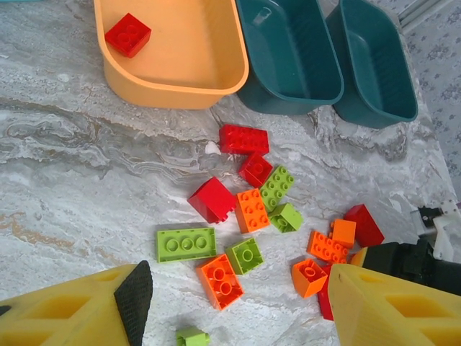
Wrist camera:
**Question:** As the image shows it, is the red lego near <128, 35> left or right of the orange brick near <250, 212>?
**Answer:** left

**Question:** Is the width of the lime green lego near <194, 243> over 0.74in? Yes or no?
**Answer:** yes

**Question:** Robot gripper fingers open to 2.1in: is the orange brick near <250, 212> narrow enough to fit between them? Yes or no?
**Answer:** yes

**Question:** Which way, up or down in the image, would the orange brick near <250, 212> have to slide to end up at the red lego near <128, 35>?
**Answer:** up

**Question:** Moving the red lego near <128, 35> toward the lime green lego near <194, 243>: up or down, as seen in the picture?
**Answer:** down

